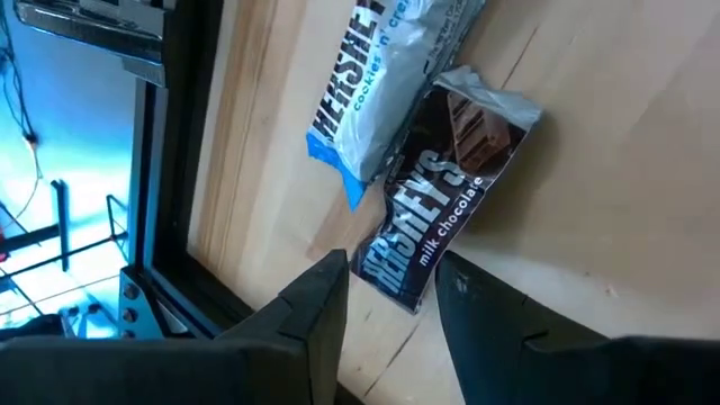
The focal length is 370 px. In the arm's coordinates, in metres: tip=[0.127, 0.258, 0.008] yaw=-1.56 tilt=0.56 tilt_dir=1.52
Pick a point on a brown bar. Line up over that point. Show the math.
Brown bar: at (442, 203)
Spot straight below the gripper: (407, 259)
Error right in the image ≈ 0.010 m
Error up in the image ≈ 0.021 m
Image right, in the arm's axes = (cos(yaw), sin(yaw)) = (cos(-1.56), sin(-1.56)) = (0.011, -1.000)
Image up, in the arm's axes = (-sin(yaw), cos(yaw)) = (1.000, 0.011)
Move = error right × image right + error up × image up = 0.010 × (0.011, -1.000) + 0.021 × (1.000, 0.011) = (0.021, -0.010) m
Target = tip + move = (0.127, 0.258) + (0.021, -0.010) = (0.148, 0.248) m
Distance to move = √(0.021² + (-0.010)²) = 0.023 m
Lined up before the move (within 0.02 m)? 0.023 ≥ 0.02, so no
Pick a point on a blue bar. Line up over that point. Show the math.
Blue bar: at (378, 80)
Spot straight below the gripper: (407, 259)
Error right in the image ≈ -0.008 m
Error up in the image ≈ 0.054 m
Image right, in the arm's axes = (cos(yaw), sin(yaw)) = (cos(-1.56), sin(-1.56)) = (0.011, -1.000)
Image up, in the arm's axes = (-sin(yaw), cos(yaw)) = (1.000, 0.011)
Move = error right × image right + error up × image up = -0.008 × (0.011, -1.000) + 0.054 × (1.000, 0.011) = (0.054, 0.009) m
Target = tip + move = (0.127, 0.258) + (0.054, 0.009) = (0.181, 0.267) m
Distance to move = √(0.054² + 0.009²) = 0.055 m
Lined up before the move (within 0.02 m)? 0.055 ≥ 0.02, so no
